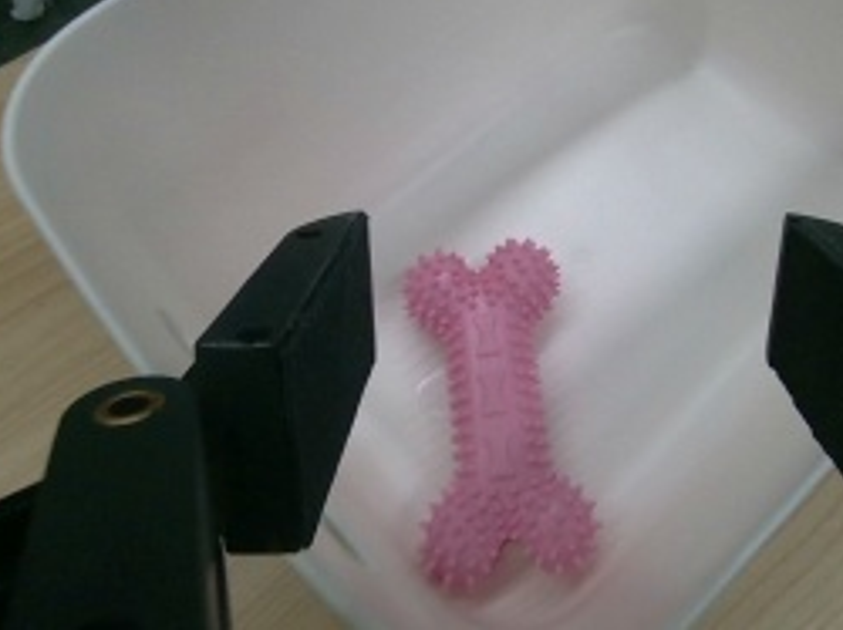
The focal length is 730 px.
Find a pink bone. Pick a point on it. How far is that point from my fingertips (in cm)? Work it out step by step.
Where the fingertips would meet: at (565, 274), depth ≈ 11.4 cm
Pink bone: at (497, 412), depth ≈ 24.6 cm
Forward = object depth − fingertip depth = 24.6 − 11.4 = 13.2 cm
Right of the fingertips ≈ -1.1 cm
Down from the fingertips ≈ 5.5 cm
Distance = √(forward² + right² + down²) = √(13.2² + (-1.1)² + 5.5²) = 14.3 cm
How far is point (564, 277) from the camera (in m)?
0.296
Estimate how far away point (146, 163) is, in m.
0.205
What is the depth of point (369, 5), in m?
0.241
